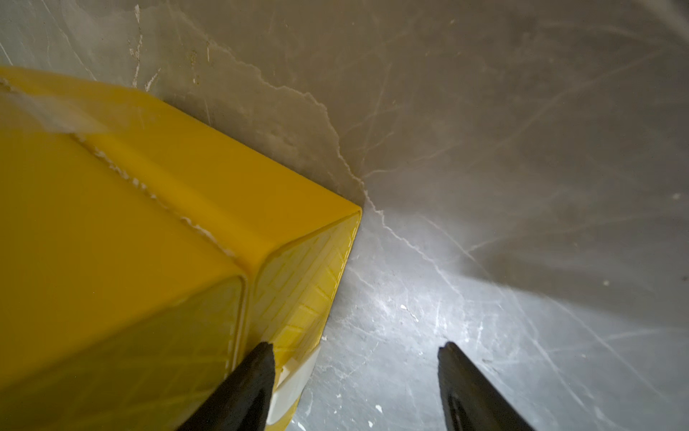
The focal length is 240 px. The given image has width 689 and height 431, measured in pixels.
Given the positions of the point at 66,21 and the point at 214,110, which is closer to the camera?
the point at 214,110

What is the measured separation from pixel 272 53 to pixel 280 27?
0.01 metres

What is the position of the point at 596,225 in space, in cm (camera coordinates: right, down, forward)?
(9.4, 0.3, 9.2)

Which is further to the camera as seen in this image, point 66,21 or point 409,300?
point 66,21

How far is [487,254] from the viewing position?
11.2 cm

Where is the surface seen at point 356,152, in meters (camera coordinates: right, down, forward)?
(0.004, -0.032, 0.129)

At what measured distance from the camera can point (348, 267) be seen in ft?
0.48

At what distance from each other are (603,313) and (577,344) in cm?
1.7

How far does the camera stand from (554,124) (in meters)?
0.09

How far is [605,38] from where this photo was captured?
81 millimetres

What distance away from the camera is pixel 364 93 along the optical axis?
121mm

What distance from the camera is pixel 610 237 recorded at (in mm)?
91

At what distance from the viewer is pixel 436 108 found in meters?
0.11

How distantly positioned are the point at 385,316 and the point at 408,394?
0.05m

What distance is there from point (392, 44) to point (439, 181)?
0.204 feet

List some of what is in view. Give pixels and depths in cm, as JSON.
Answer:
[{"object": "top handle", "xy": [293, 379], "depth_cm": 14.6}]

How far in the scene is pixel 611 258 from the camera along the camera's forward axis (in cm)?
9.2
